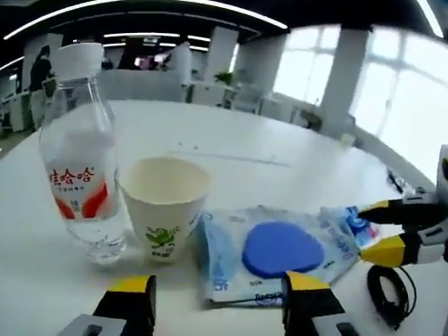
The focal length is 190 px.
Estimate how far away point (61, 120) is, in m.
0.077
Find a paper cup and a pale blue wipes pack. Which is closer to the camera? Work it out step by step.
Paper cup: at (164, 204), depth ≈ 12.1 cm
Pale blue wipes pack: at (279, 254), depth ≈ 19.1 cm
Depths: 12.1 < 19.1
Closer: paper cup
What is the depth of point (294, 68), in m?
3.101
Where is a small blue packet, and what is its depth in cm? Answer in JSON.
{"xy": [347, 223], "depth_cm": 23.7}
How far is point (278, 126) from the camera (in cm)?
83.4
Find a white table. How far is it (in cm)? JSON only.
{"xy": [283, 141], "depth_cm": 62.3}
